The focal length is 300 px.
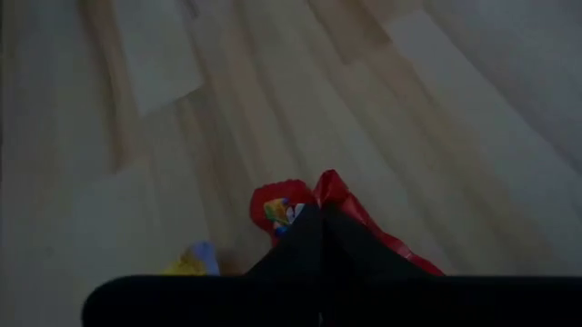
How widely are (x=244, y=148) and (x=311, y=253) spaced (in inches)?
3.22

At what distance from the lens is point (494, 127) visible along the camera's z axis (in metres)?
0.117

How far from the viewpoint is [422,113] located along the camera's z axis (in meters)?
0.125

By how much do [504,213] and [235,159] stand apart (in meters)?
0.110

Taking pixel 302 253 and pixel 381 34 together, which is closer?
pixel 302 253

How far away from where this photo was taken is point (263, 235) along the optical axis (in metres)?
0.123

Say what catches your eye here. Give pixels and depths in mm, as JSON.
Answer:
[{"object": "red candy packet", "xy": [282, 207], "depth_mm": 113}]

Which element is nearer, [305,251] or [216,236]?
[305,251]

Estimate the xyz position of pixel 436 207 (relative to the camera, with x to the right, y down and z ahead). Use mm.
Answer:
(54, 16, 112)

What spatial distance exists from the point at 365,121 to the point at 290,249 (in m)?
0.079

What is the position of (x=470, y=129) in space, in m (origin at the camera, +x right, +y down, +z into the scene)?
(0.071, -0.014, 0.119)

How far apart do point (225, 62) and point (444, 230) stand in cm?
13.1

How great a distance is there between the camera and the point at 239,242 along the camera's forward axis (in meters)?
0.125

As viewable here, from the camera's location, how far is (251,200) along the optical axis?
12.3 cm

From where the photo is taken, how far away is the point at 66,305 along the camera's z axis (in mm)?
132

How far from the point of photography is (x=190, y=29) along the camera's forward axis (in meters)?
0.174

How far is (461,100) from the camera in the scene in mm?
123

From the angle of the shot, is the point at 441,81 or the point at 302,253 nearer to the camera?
the point at 302,253
